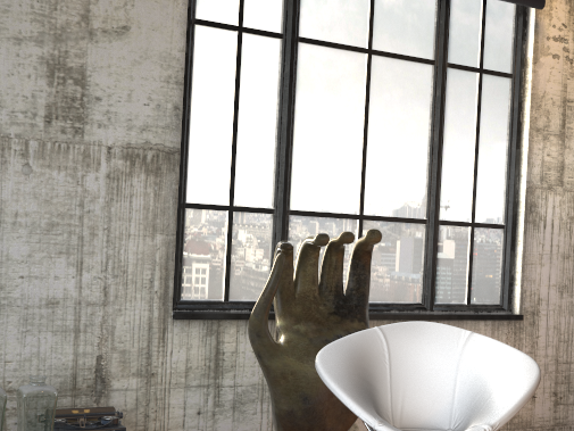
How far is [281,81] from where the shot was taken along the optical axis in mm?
6026

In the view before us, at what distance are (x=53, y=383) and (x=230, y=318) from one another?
39.9 inches

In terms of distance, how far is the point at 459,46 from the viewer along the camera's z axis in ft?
21.8

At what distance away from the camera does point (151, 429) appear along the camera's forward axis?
18.2 feet

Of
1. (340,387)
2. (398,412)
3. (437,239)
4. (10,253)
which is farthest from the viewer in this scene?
(437,239)

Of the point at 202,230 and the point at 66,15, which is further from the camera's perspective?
the point at 202,230

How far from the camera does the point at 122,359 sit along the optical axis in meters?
5.47

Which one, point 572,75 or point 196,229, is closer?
point 196,229

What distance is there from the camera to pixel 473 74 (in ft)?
22.0

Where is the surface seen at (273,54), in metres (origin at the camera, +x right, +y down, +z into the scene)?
(-0.08, -0.95, 6.01)

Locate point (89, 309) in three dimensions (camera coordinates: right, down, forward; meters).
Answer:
(-1.03, 0.50, 5.39)

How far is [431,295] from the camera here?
6.51 meters

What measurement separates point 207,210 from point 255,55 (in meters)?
0.96

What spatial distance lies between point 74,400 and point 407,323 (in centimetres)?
180

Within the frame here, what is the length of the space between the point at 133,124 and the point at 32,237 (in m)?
0.80

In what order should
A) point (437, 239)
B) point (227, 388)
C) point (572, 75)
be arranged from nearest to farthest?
point (227, 388), point (437, 239), point (572, 75)

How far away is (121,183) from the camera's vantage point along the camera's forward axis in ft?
17.9

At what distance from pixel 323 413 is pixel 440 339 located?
805mm

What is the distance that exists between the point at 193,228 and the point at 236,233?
27 cm

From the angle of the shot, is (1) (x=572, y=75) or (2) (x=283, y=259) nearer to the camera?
(2) (x=283, y=259)

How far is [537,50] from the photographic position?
22.4ft

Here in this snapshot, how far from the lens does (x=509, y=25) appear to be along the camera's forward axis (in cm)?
685

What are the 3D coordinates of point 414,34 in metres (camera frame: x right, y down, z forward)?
(0.82, -1.16, 6.48)
